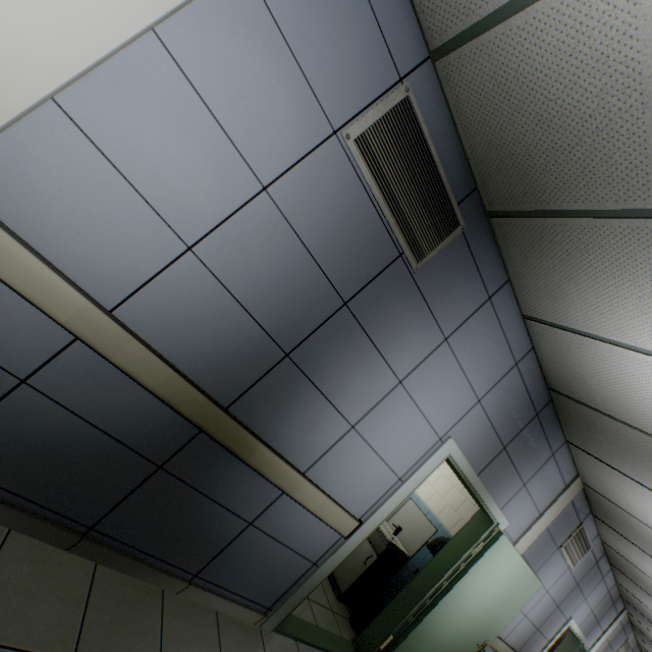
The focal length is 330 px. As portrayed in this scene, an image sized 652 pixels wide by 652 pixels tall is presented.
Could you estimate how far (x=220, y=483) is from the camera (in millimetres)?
2098

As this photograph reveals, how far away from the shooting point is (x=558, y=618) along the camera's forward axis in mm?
5555

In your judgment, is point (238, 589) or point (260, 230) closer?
point (260, 230)

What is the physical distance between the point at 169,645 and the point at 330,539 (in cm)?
123

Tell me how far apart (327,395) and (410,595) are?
3.00 metres

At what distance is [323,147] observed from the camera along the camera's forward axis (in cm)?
173

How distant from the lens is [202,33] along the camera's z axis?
1394 mm

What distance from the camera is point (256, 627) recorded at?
259cm

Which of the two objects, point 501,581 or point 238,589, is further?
point 501,581

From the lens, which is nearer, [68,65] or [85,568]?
[68,65]

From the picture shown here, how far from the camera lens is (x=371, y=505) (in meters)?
2.75

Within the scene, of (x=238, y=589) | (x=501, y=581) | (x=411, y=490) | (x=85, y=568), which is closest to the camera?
(x=85, y=568)

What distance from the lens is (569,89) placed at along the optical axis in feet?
4.58

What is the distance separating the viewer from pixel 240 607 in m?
2.47

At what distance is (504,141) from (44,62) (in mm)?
2110

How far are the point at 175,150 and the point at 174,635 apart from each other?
107 inches

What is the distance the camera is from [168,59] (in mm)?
1376

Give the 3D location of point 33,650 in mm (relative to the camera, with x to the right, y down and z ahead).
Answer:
(-1254, 1389, 1396)

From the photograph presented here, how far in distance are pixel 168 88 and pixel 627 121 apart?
1.91 meters

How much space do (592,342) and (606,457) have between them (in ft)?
5.86

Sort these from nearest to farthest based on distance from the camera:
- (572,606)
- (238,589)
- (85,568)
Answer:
(85,568), (238,589), (572,606)

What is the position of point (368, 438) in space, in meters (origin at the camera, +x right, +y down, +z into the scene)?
(0.32, 0.86, 2.50)

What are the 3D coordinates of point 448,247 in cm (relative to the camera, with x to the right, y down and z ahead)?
(85, -55, 226)
